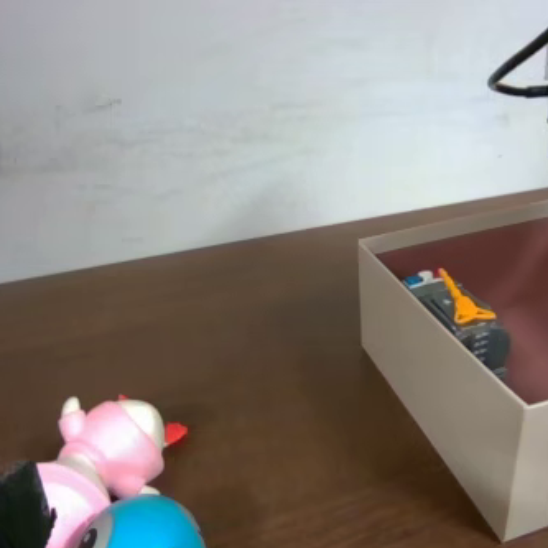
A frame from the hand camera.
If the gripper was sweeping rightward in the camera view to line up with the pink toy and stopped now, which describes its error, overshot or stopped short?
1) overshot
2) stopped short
1) overshot
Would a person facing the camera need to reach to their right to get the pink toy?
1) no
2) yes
2) yes
